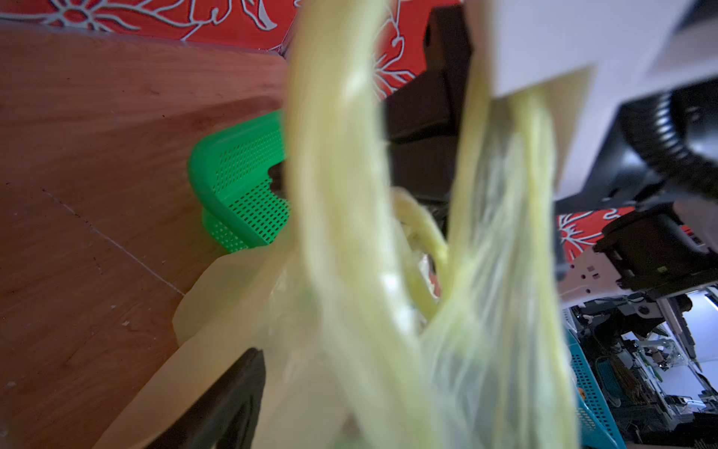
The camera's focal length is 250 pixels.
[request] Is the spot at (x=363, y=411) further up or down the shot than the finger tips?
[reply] down
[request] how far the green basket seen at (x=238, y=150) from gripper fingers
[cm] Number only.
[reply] 30.7
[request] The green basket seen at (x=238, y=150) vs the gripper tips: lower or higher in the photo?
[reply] higher
